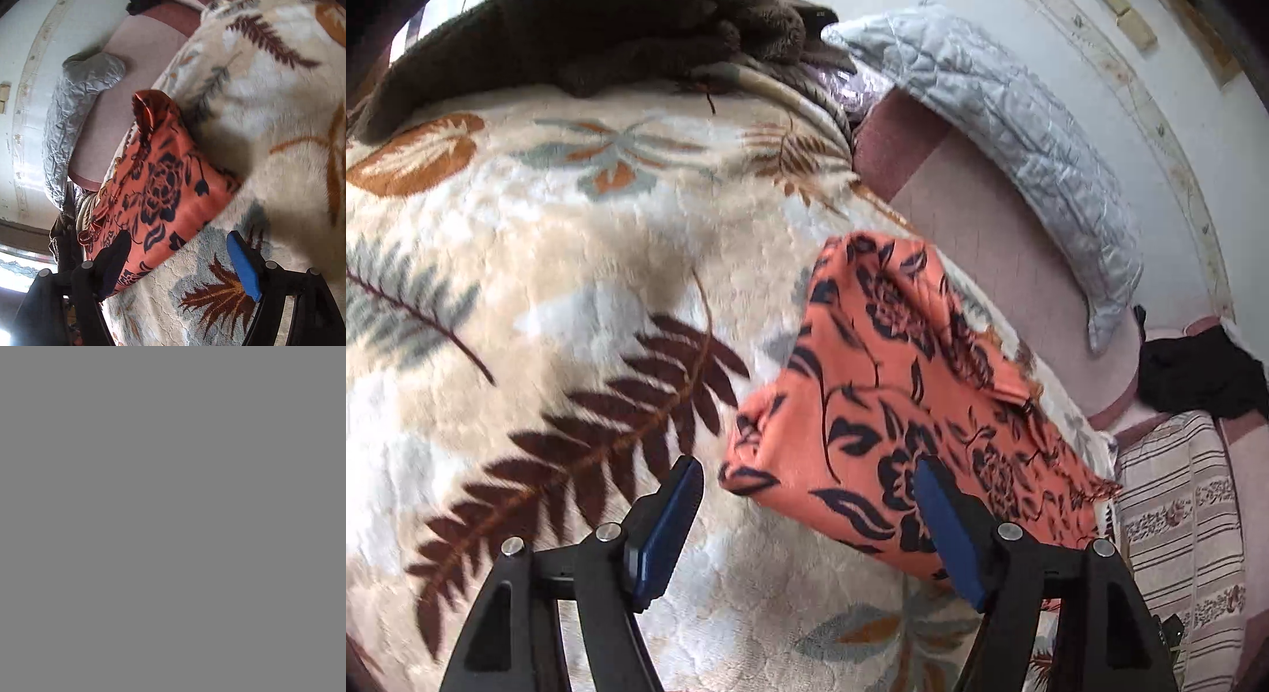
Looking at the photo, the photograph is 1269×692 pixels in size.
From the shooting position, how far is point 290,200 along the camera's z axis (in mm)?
83

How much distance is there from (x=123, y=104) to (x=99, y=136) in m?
0.134

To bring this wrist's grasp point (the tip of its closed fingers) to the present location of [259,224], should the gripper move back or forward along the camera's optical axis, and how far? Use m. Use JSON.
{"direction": "back", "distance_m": 0.024}

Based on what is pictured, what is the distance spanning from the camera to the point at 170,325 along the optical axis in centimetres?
12.9

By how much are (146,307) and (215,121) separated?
0.875ft

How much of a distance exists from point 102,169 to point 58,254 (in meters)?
0.481

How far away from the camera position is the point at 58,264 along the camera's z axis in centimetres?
54.8

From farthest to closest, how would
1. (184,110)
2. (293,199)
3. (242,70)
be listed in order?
(184,110) → (242,70) → (293,199)

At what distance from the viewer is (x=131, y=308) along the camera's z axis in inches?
8.29

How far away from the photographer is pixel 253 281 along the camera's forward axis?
6.0 cm

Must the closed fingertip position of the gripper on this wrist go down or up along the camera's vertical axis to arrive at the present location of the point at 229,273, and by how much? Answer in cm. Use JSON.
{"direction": "down", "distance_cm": 3.4}

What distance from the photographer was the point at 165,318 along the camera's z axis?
0.462 ft

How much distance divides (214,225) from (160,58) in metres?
0.440

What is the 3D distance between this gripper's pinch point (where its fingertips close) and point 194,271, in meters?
0.055

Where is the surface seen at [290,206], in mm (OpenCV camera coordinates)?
(74, 19, 83)

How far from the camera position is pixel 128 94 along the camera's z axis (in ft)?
1.409

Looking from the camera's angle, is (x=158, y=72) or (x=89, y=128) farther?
(x=89, y=128)

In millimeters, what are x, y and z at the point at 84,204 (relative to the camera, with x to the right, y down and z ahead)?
(-398, 132, 649)

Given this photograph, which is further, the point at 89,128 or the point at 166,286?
the point at 89,128

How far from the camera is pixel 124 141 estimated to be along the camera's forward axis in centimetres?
45.6

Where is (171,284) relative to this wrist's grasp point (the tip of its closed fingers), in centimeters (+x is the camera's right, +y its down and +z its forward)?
(-0.6, 7.9, 3.0)

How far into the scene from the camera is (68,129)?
1.329ft

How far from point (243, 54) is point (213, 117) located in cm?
10.7

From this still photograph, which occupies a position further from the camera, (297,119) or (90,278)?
(297,119)

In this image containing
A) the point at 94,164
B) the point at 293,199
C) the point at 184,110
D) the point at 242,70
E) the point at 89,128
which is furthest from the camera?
the point at 94,164

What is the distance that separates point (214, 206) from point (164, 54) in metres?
0.437

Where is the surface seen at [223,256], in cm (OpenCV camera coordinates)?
(4.3, 7.0, 12.2)
